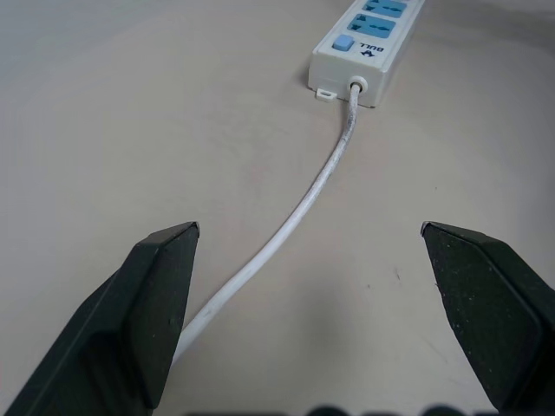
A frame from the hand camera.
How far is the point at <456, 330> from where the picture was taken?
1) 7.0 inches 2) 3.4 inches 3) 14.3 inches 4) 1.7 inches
2) 3.4 inches
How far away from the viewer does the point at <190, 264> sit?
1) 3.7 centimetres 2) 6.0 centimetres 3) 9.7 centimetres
3) 9.7 centimetres
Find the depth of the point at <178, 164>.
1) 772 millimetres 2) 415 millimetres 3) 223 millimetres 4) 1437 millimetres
3) 223 millimetres
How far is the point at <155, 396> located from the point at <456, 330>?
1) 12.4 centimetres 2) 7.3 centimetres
2) 7.3 centimetres
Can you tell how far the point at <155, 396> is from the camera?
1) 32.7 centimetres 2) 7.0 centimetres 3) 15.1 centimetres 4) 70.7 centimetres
2) 7.0 centimetres
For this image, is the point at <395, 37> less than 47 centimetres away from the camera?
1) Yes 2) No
1) Yes
